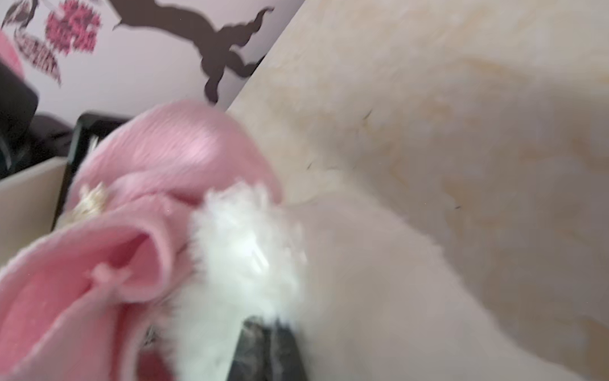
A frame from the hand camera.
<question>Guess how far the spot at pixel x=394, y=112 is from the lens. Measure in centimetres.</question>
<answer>40.8 centimetres</answer>
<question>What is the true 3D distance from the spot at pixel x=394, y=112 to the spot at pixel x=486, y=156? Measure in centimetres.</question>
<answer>10.8 centimetres</answer>
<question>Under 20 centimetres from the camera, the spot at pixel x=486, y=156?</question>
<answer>no</answer>
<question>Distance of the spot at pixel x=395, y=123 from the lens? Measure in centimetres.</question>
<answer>40.1 centimetres</answer>
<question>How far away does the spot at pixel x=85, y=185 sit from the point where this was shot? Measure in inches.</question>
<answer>5.4 inches</answer>
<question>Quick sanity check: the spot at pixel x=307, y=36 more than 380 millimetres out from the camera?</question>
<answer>yes</answer>
